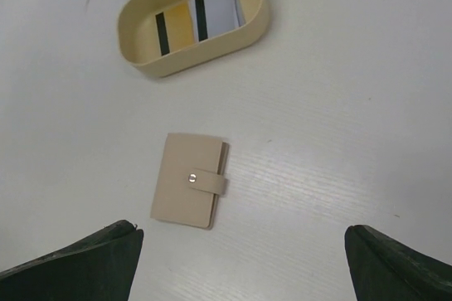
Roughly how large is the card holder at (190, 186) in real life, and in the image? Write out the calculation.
Physical span ~ 10.8 cm
Edges: (182, 224), (201, 135)
Span in pixels = sqrt((201 - 182)**2 + (224 - 135)**2) = 91 px
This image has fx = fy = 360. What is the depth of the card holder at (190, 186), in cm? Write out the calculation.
Depth = focal length * physical span / span in pixels = 360 * 10.8 / 91 = 42.7 cm
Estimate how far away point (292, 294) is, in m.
0.374
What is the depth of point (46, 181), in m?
0.497
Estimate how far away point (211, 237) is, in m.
0.411
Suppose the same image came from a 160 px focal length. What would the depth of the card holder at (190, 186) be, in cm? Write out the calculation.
Depth = focal length * physical span / span in pixels = 160 * 10.8 / 91 = 19.0 cm
